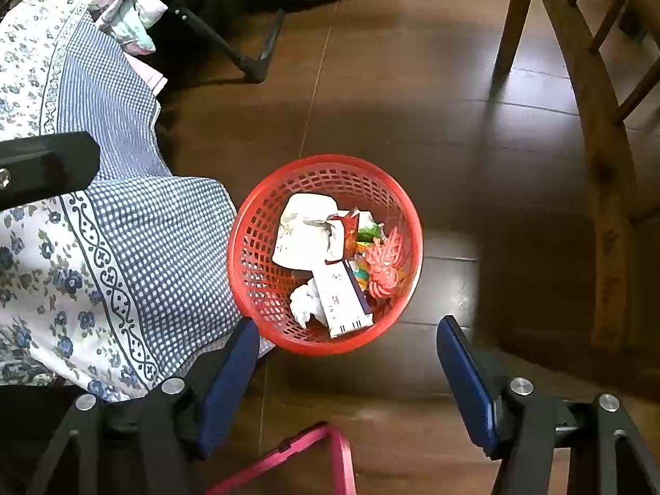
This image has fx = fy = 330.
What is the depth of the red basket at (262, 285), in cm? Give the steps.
True size ~ 20.4 cm
Edge pixels: (324, 154), (324, 354)
Size in the image = 354 - 154 = 200 px
Depth = focal length * true size / size in the image = 330 * 20.4 / 200 = 33.7 cm
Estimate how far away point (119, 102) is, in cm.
38.3
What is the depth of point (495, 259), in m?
0.456
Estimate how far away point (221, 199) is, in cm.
36.9
